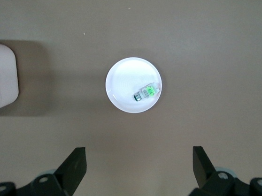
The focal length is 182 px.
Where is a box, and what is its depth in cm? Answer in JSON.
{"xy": [7, 74], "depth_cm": 54.3}
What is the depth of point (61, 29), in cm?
58.4
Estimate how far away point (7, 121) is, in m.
0.627
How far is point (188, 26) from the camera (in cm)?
58.5
